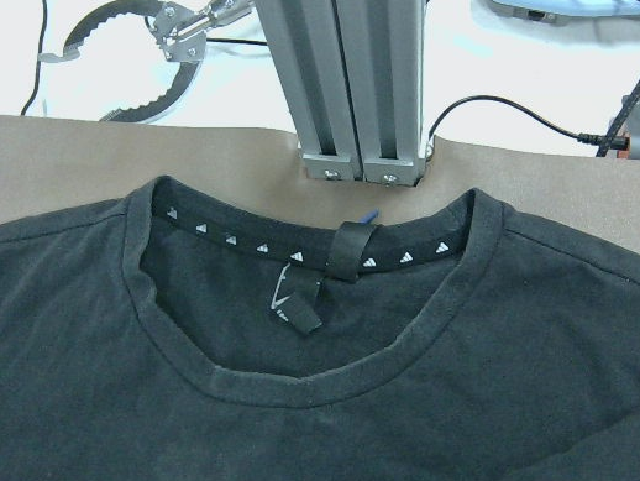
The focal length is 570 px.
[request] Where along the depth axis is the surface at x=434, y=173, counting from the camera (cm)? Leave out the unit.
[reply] 31.6
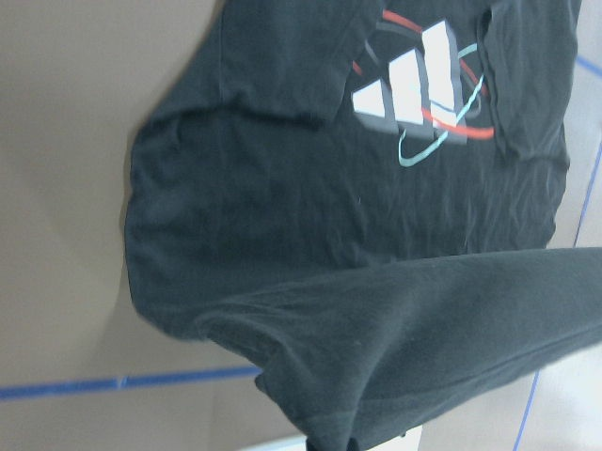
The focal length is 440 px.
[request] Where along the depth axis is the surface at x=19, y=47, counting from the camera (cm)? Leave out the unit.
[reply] 26.9
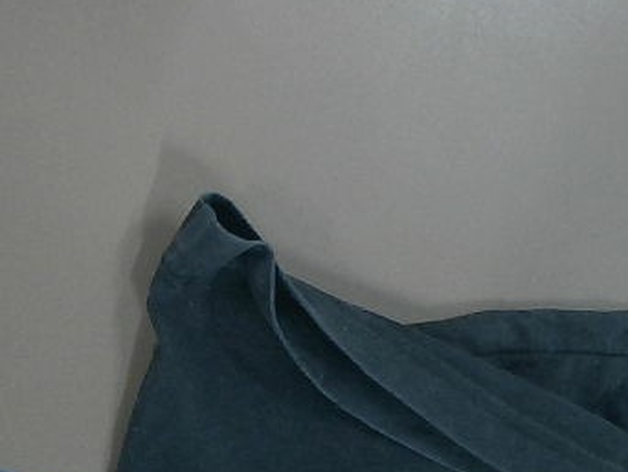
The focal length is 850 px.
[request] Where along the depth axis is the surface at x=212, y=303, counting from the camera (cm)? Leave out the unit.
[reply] 28.6
